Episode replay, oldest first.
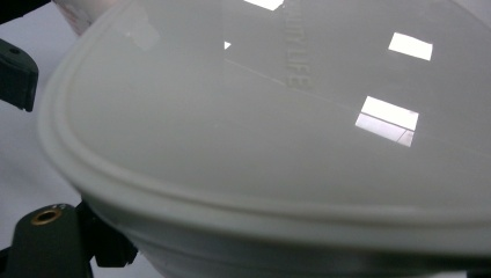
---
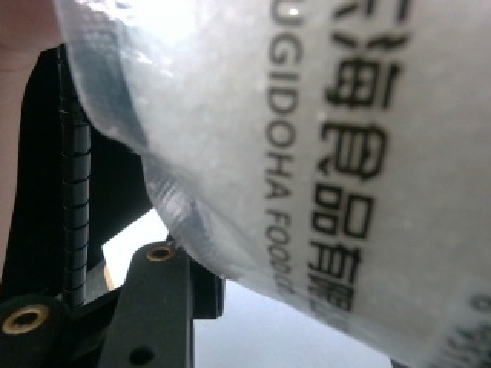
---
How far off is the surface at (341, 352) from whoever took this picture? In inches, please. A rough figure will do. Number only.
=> 8
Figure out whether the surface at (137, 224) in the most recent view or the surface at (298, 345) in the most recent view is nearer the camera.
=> surface at (298, 345) in the most recent view
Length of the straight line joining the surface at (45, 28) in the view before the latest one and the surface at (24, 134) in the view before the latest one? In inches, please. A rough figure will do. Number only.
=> 8
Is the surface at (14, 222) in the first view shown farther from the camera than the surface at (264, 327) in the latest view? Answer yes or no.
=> No
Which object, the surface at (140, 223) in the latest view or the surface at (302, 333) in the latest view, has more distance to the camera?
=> surface at (140, 223) in the latest view
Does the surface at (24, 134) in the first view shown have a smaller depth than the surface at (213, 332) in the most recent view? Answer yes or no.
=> Yes
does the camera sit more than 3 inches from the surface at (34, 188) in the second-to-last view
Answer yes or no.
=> Yes
